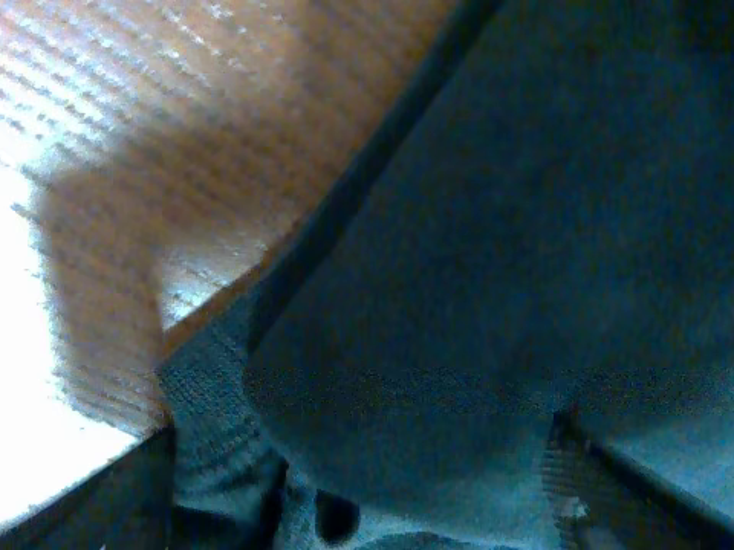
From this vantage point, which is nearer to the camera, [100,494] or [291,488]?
[100,494]

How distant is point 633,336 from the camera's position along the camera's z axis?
97 millimetres

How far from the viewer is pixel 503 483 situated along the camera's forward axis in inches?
4.01

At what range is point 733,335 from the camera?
102 mm

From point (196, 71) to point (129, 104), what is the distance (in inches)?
0.43

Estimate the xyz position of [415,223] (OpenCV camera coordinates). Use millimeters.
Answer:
(8, -9, 83)

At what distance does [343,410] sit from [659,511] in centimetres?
5.0

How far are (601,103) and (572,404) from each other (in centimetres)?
5.7

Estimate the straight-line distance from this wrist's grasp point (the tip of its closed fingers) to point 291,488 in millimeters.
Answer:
15

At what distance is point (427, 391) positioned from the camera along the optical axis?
0.304 feet

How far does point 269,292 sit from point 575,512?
0.06 m

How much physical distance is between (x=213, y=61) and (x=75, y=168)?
0.03 metres

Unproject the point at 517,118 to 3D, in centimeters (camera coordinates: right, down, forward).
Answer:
(2.4, -2.5, 8.0)

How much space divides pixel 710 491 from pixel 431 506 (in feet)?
0.25

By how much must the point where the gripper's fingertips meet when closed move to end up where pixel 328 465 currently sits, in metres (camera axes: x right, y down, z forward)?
(-0.005, 0.002, -0.003)

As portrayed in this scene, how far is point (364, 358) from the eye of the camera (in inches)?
3.50

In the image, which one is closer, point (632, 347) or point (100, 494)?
point (100, 494)

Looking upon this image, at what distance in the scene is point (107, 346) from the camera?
0.280ft

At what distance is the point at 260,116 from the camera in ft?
0.25

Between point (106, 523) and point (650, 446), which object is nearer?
point (106, 523)

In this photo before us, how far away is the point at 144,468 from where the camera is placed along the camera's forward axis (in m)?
0.08

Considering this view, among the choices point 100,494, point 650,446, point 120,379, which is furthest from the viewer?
point 650,446

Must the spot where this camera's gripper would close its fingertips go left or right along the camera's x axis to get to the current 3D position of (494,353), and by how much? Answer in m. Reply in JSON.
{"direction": "right", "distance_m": 0.026}

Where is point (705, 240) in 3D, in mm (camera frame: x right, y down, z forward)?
(65, -7, 95)

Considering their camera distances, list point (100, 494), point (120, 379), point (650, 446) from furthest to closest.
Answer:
point (650, 446) > point (120, 379) > point (100, 494)

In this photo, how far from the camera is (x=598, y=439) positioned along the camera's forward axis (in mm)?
104
